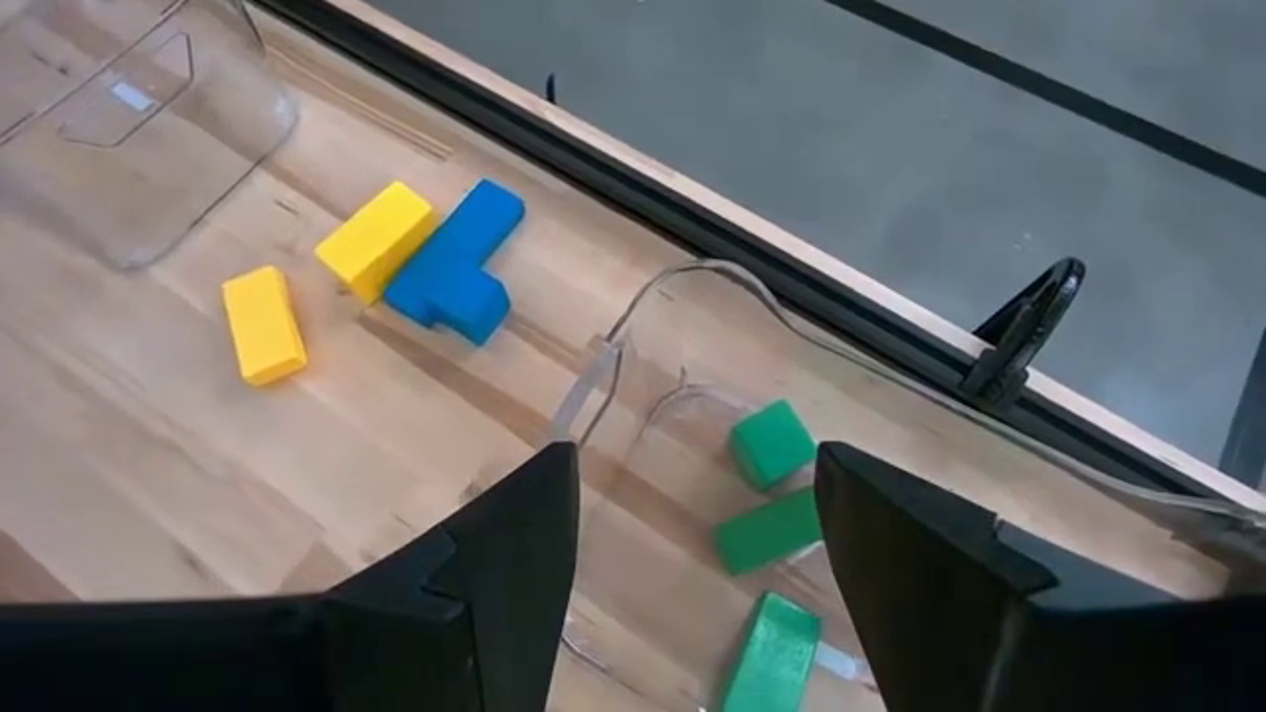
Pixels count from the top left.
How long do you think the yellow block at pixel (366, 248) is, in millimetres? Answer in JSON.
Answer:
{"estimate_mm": 60}
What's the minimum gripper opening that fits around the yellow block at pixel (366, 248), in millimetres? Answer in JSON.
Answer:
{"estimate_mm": 35}
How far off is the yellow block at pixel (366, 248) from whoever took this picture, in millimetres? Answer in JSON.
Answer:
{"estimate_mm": 340}
